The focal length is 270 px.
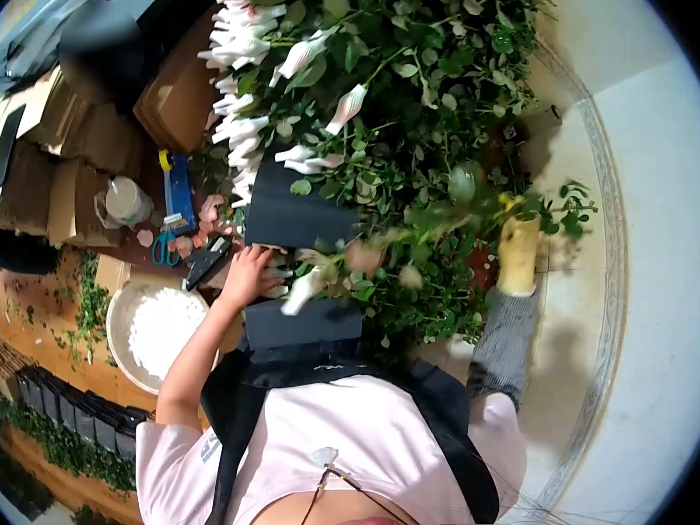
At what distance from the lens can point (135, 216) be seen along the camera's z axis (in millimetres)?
431

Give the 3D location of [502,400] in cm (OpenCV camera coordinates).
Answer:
(20.3, 17.7, 27.5)

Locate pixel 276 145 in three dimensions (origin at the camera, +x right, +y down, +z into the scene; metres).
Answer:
(-0.162, -0.267, 0.554)

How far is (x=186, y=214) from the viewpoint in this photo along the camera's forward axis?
54.8 centimetres

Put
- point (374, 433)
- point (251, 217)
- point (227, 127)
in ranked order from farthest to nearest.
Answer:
1. point (251, 217)
2. point (227, 127)
3. point (374, 433)

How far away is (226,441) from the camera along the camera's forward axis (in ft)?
0.582

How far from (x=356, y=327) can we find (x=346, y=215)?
26.0cm

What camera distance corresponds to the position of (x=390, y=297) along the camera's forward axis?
0.664 meters

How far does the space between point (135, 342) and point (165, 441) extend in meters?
1.075

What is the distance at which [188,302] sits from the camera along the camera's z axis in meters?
1.049

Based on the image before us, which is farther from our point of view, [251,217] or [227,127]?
[251,217]

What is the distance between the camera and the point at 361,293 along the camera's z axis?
0.600 meters

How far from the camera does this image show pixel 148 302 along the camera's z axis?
97.7cm

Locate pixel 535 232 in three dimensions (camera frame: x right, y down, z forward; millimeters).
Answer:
(307, -47, 364)

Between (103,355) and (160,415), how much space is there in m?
1.338

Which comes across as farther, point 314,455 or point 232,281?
point 232,281

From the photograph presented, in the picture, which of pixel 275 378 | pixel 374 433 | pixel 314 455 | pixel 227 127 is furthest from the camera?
pixel 227 127

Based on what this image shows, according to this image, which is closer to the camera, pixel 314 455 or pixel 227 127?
pixel 314 455

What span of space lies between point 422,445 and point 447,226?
245mm

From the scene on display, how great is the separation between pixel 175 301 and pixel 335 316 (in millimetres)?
931

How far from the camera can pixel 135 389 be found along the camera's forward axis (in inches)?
40.64

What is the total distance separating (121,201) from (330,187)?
1.548 feet

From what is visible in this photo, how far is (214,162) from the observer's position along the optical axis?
1.974ft
